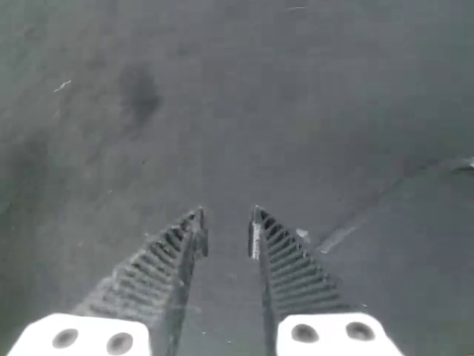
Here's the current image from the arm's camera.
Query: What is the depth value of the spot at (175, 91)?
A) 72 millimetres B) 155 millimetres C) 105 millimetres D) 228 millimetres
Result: D
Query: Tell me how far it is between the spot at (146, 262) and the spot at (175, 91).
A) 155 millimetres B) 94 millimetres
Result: A
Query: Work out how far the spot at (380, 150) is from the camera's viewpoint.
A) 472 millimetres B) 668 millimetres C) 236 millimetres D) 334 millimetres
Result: C
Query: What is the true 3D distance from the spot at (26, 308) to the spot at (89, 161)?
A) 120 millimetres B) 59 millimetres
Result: A
